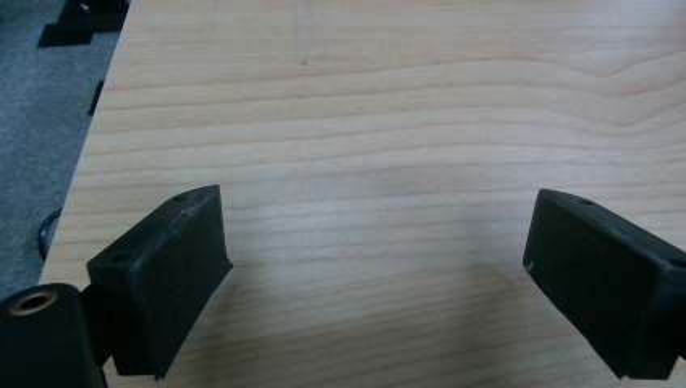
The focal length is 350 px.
Between the spot at 259,354 and the spot at 50,31, the more distant from the lens is the spot at 50,31.
Between the spot at 235,362 and the spot at 245,180, the more distant from the lens is the spot at 245,180.
From the lens, the spot at 461,283 is about 0.10 m away.
The real-world distance between the spot at 245,180 and the spot at 461,283 is approximately 0.08 m.
As far as I can tell, the spot at 418,283 is 0.10 m from the camera.
